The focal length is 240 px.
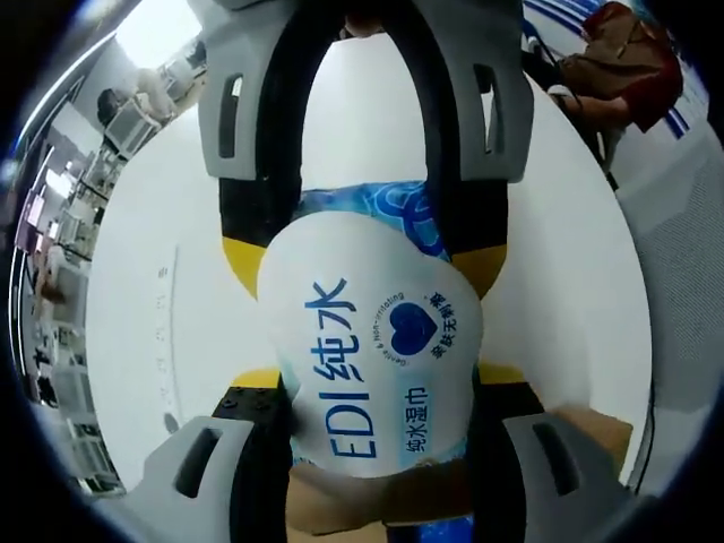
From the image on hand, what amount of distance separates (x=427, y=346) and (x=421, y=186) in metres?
0.055

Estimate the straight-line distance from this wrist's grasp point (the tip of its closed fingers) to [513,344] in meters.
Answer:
0.117

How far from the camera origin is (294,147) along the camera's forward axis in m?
0.071

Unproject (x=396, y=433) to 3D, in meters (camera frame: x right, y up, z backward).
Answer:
(0.008, -0.059, -0.067)

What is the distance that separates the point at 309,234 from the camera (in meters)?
0.074

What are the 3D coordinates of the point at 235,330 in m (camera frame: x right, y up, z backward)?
(-0.129, -0.065, -0.194)

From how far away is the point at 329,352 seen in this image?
0.072m

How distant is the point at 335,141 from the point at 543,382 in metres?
0.310

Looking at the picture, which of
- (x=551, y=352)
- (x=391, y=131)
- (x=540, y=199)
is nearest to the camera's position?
(x=551, y=352)

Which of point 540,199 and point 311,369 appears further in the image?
point 540,199

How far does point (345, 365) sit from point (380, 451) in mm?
38

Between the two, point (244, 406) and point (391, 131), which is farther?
point (391, 131)

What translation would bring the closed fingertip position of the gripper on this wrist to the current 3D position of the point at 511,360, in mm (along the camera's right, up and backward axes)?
(111, -26, -28)

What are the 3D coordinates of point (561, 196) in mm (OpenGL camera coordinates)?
(194, 67, -181)

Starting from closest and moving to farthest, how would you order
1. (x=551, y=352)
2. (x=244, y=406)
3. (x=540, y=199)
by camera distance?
(x=244, y=406), (x=551, y=352), (x=540, y=199)

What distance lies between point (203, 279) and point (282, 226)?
0.214 metres

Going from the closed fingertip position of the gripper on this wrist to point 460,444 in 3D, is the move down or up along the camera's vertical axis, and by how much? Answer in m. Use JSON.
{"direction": "down", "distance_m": 0.018}

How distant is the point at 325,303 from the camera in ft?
0.236

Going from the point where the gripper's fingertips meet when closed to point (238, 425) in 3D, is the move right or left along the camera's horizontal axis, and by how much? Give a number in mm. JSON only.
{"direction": "left", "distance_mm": 37}

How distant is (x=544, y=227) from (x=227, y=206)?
233 millimetres

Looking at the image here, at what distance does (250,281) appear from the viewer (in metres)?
0.081

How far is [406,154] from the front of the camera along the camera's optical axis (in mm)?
220

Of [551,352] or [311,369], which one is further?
[551,352]

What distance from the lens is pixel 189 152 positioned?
308 millimetres

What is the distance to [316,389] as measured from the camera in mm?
72

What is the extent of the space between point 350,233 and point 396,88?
29.1cm

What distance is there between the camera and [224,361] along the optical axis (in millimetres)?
186
